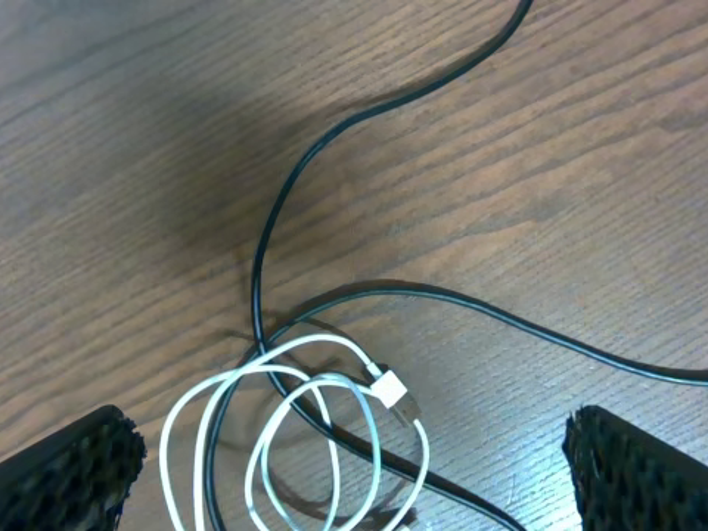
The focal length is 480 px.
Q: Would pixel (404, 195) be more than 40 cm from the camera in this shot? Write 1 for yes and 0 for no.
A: 0
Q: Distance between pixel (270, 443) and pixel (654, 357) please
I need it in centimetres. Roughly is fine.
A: 19
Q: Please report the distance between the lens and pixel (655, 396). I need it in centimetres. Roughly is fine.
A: 23
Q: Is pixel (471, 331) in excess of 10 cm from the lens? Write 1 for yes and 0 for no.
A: 1
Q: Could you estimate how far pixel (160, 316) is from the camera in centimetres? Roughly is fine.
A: 25
